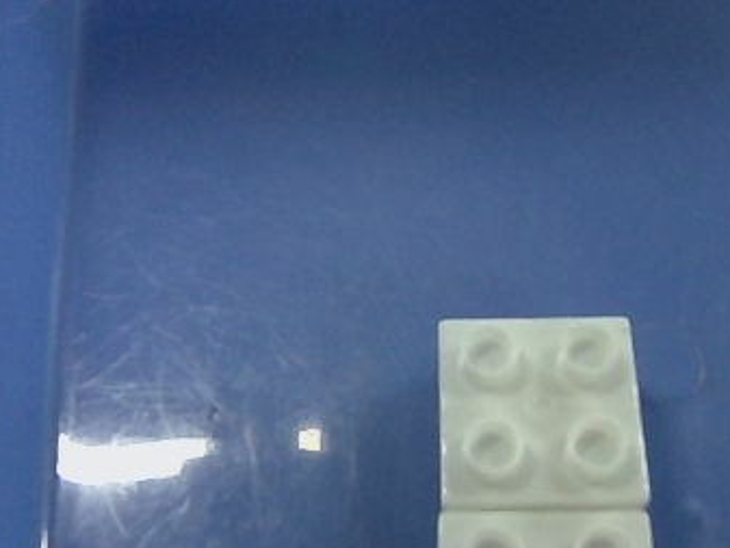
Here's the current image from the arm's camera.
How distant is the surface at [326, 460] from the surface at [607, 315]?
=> ~5.9 cm
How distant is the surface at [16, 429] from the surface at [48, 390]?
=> ~1.1 cm
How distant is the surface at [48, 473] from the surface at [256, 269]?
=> ~5.2 cm
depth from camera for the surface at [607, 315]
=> ~18.7 cm
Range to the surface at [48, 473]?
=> ~17.9 cm
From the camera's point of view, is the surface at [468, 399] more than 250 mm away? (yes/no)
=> No
